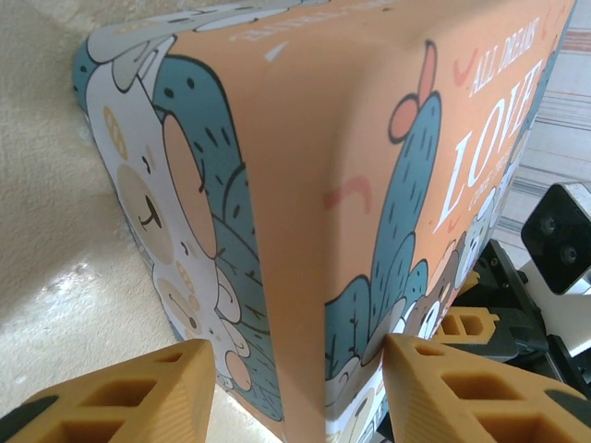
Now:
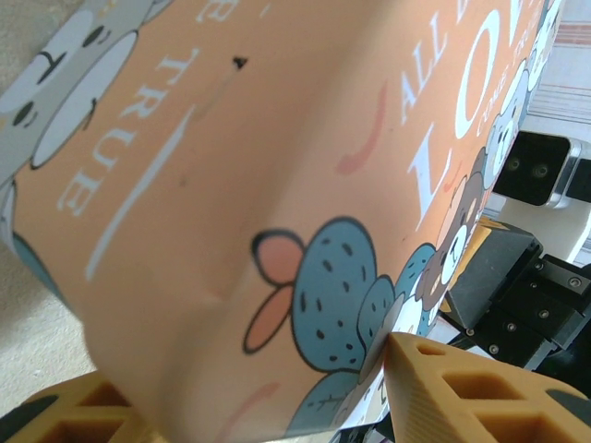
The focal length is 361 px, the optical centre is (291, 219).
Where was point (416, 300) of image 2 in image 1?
hidden
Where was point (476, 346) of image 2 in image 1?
hidden
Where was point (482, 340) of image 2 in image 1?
hidden
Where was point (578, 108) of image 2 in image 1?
[586, 115]
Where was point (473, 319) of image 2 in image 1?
hidden
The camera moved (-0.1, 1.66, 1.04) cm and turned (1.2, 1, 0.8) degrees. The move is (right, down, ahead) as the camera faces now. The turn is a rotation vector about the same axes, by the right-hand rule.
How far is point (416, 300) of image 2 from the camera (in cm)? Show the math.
Same point in image 1: hidden, so can't triangulate
Depth ≈ 9.9 cm
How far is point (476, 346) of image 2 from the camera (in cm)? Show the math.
Same point in image 1: hidden, so can't triangulate
Depth ≈ 20.7 cm
